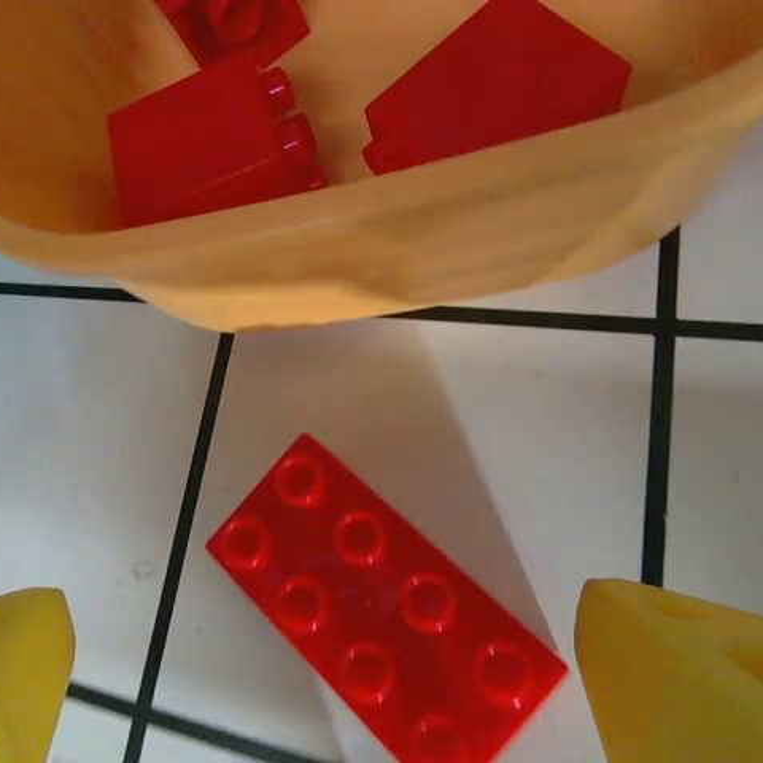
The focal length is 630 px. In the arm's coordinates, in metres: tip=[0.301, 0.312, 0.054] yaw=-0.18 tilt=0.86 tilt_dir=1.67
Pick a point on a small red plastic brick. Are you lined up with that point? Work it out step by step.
Small red plastic brick: at (442, 674)
Spot straight below the gripper: (355, 619)
Offset right in the image ≈ 0.015 m
Offset up in the image ≈ -0.009 m
Image right, in the arm's axes = (cos(yaw), sin(yaw)) = (cos(-0.18), sin(-0.18)) = (0.984, -0.179)
Image up, in the arm's axes = (-sin(yaw), cos(yaw)) = (0.179, 0.984)
Move = offset right * image right + offset up * image up = 0.015 * (0.984, -0.179) + (-0.009) * (0.179, 0.984) = (0.013, -0.012) m
New position = tip + move = (0.301, 0.312) + (0.013, -0.012) = (0.314, 0.300) m
Length of the move = sqrt(0.013^2 + (-0.012)^2) = 0.018 m
Lined up (within 0.02 m)? 0.018 < 0.02, so yes
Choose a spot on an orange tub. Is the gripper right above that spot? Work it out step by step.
Orange tub: at (26, 78)
Spot straight below the gripper: (355, 619)
Offset right in the image ≈ -0.066 m
Offset up in the image ≈ 0.118 m
Image right, in the arm's axes = (cos(yaw), sin(yaw)) = (cos(-0.18), sin(-0.18)) = (0.984, -0.179)
Image up, in the arm's axes = (-sin(yaw), cos(yaw)) = (0.179, 0.984)
Move = offset right * image right + offset up * image up = -0.066 * (0.984, -0.179) + 0.118 * (0.179, 0.984) = (-0.044, 0.128) m
New position = tip + move = (0.301, 0.312) + (-0.044, 0.128) = (0.257, 0.440) m
Length of the move = sqrt((-0.044)^2 + 0.128^2) = 0.135 m
Lined up (within 0.02 m)? 0.135 >= 0.02, so no
